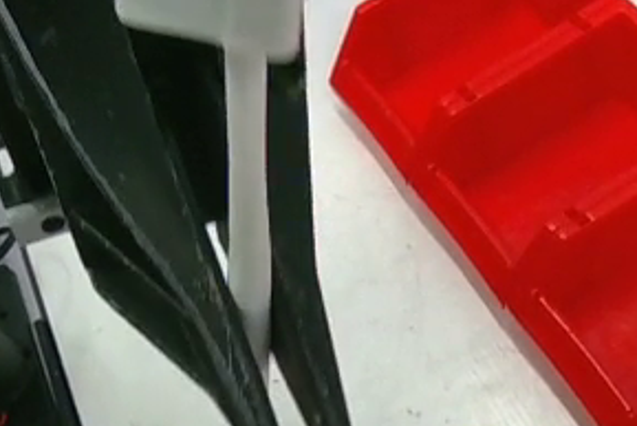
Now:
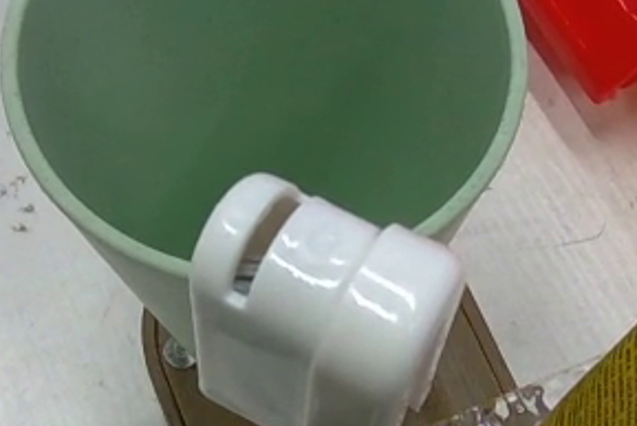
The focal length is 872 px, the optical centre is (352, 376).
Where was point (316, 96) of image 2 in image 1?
out of view
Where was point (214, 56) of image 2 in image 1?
out of view
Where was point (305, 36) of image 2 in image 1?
out of view
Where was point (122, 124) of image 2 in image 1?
out of view
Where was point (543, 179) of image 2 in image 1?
out of view
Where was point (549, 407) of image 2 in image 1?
out of view
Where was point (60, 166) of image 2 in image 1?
out of view
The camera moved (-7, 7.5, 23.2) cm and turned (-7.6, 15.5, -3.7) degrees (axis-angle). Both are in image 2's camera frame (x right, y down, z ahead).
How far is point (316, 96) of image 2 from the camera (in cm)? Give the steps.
Same point in image 1: out of view, so can't triangulate
Depth ≈ 20.6 cm
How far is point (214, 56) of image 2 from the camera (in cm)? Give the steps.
Same point in image 1: out of view, so can't triangulate
Depth ≈ 19.1 cm
